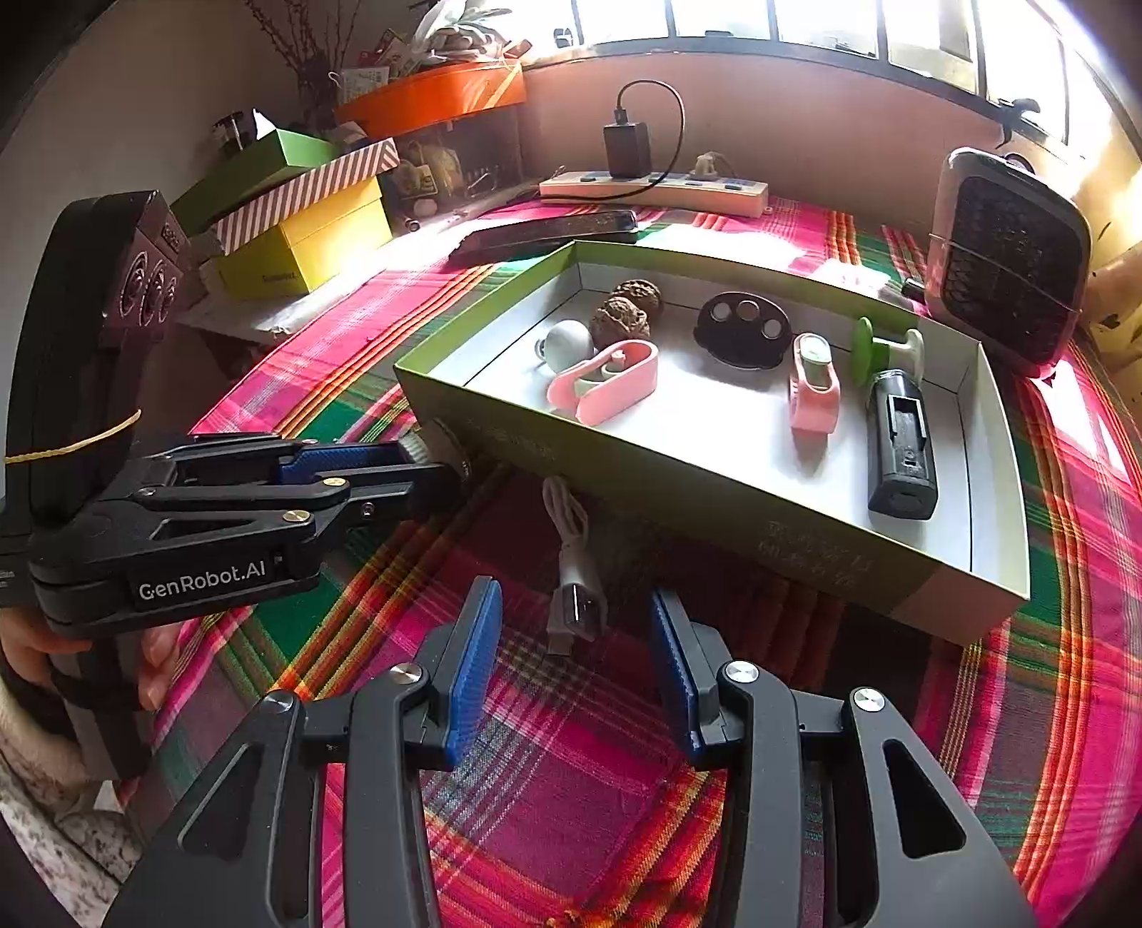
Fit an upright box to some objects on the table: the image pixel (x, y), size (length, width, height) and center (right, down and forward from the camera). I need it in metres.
- white USB cable: [578, 607]; [0.058, 0.017, 0.017]; [0.001, 0.028, 0.133] m

